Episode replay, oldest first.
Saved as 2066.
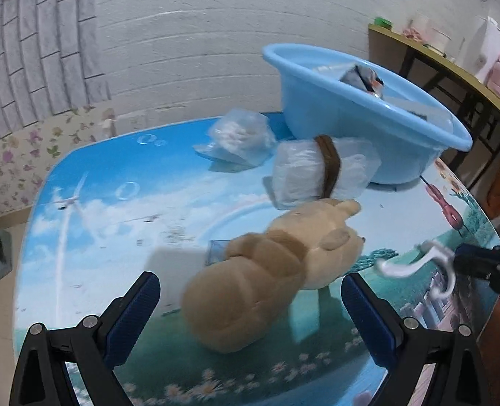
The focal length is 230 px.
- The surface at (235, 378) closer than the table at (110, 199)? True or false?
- true
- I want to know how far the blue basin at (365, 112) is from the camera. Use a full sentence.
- In camera coordinates, the blue basin at (365, 112) has a depth of 13.3 centimetres.
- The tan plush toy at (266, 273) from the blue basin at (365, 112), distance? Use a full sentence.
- The 3D distance between the tan plush toy at (266, 273) and the blue basin at (365, 112) comes to 12.5 centimetres.
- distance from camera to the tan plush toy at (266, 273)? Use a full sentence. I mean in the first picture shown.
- The tan plush toy at (266, 273) has a depth from the camera of 9.7 centimetres.
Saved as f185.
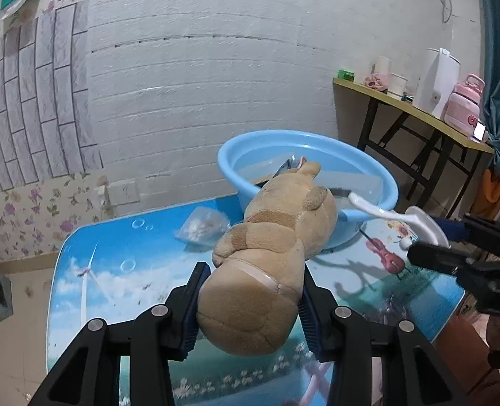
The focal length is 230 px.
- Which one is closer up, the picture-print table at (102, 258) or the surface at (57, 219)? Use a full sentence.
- Depth-wise, of the picture-print table at (102, 258) and the surface at (57, 219), the nearer is the picture-print table at (102, 258).
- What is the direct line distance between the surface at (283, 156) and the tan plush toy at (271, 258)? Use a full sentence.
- The tan plush toy at (271, 258) lies at a distance from the surface at (283, 156) of about 22.2 centimetres.
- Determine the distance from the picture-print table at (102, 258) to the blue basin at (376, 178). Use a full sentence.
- distance from the picture-print table at (102, 258) to the blue basin at (376, 178) is roughly 38.5 centimetres
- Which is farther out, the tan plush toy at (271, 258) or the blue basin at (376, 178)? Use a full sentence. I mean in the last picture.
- Between the tan plush toy at (271, 258) and the blue basin at (376, 178), the object deeper in the scene is the blue basin.
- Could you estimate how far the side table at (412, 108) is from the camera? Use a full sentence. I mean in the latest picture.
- In camera coordinates, the side table at (412, 108) has a depth of 49.4 centimetres.
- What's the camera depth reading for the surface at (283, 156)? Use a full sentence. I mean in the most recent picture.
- Looking through the camera, the surface at (283, 156) is about 29.2 centimetres away.
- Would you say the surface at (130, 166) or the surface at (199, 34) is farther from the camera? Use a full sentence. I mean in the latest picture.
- When the surface at (130, 166) and the surface at (199, 34) are compared by camera distance, the farther is the surface at (130, 166).
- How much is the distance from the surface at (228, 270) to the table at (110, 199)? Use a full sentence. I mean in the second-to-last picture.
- distance from the surface at (228, 270) to the table at (110, 199) is roughly 14.3 centimetres
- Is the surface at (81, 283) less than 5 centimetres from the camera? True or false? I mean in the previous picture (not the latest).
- false
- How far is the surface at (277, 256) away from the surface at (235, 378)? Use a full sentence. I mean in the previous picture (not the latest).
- Measured point to point, the surface at (277, 256) and the surface at (235, 378) are 7.4 centimetres apart.
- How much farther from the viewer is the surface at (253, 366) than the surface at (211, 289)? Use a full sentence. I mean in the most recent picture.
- From the camera, the surface at (253, 366) is more distant than the surface at (211, 289) by 8.2 centimetres.
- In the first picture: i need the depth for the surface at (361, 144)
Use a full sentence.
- From the look of it, the surface at (361, 144) is 15.1 centimetres from the camera.
